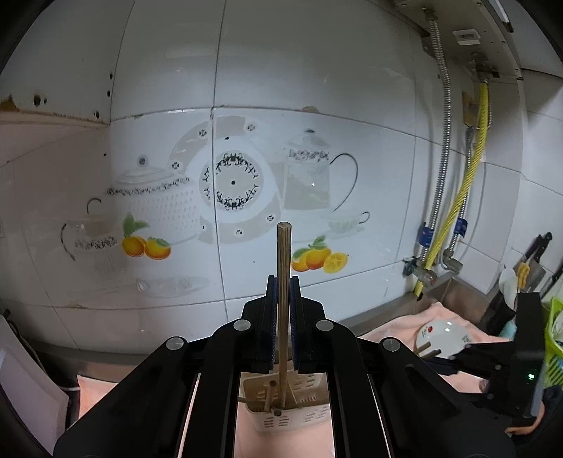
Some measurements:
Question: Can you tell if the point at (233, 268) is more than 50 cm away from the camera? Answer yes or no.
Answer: no

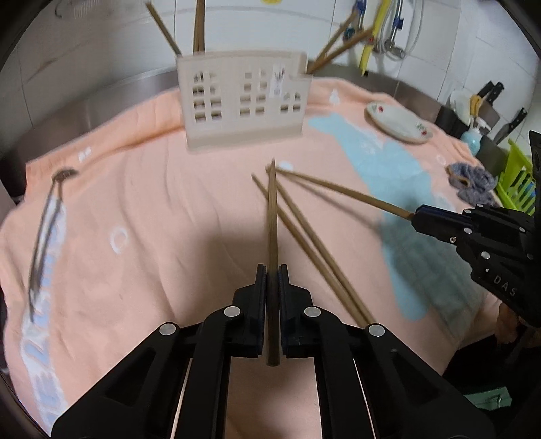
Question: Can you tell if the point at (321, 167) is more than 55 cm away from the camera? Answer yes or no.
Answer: no

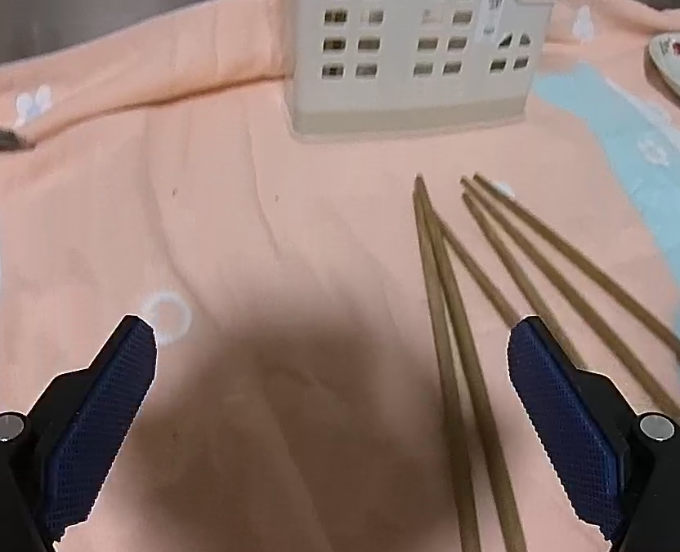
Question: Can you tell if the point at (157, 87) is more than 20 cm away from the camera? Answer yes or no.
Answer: yes

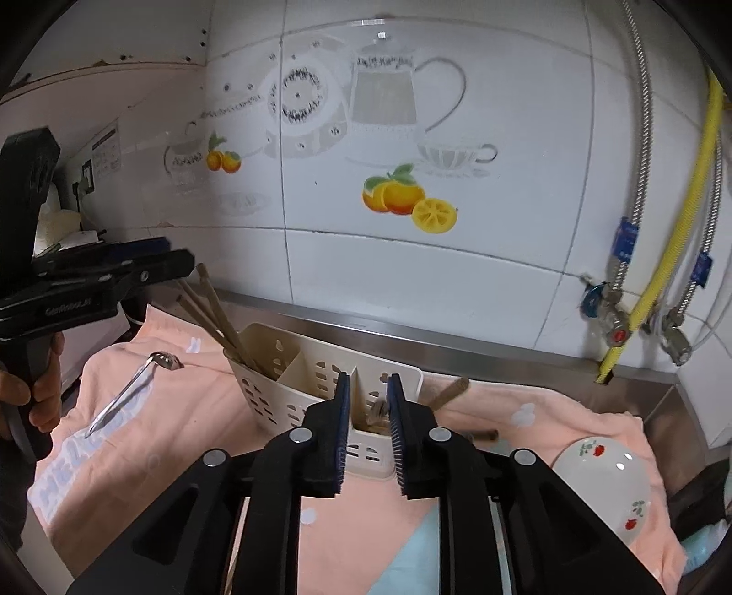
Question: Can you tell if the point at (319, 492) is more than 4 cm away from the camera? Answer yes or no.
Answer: yes

